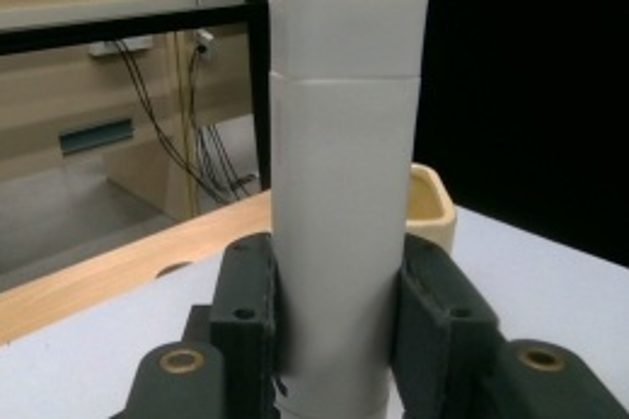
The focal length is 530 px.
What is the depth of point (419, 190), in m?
0.31
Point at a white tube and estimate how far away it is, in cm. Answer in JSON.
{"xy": [344, 240], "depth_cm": 8.6}
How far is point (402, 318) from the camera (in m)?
0.09
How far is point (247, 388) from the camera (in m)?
0.08
